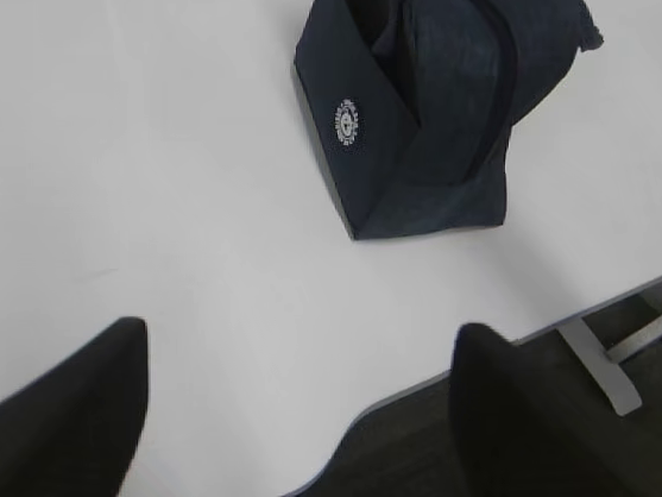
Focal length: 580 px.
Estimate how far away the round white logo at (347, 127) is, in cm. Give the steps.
Physical size: about 3.4 cm
Opposite edges: (347, 99), (347, 145)
Size in the image = 145 - 99 = 46 px
Depth = focal length * physical size / size in the image = 580 * 3.4 / 46 = 42.9 cm
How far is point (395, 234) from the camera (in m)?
0.43
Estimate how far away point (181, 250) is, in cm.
43.0
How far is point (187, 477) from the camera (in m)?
0.33
